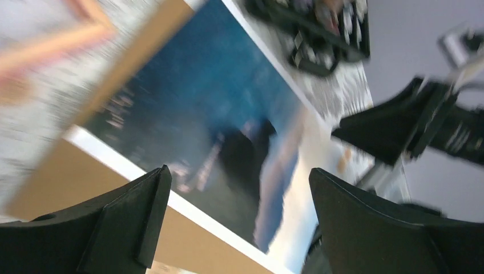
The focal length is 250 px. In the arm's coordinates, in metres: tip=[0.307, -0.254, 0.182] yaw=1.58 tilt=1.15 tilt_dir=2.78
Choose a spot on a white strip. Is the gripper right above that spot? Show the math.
White strip: pixel (79, 137)
Spot straight below the gripper: (148, 172)
Error right in the image ≈ -0.070 m
Error up in the image ≈ 0.034 m
Image right, in the arm's axes = (cos(yaw), sin(yaw)) = (cos(1.58), sin(1.58)) = (-0.009, 1.000)
Image up, in the arm's axes = (-sin(yaw), cos(yaw)) = (-1.000, -0.009)
Move = error right × image right + error up × image up = -0.070 × (-0.009, 1.000) + 0.034 × (-1.000, -0.009) = (-0.033, -0.070) m
Goal = tip + move = (0.307, -0.254) + (-0.033, -0.070) = (0.274, -0.324) m
Length of the move = √((-0.033)² + (-0.070)²) = 0.077 m
Lined up (within 0.02 m)? 0.077 ≥ 0.02, so no
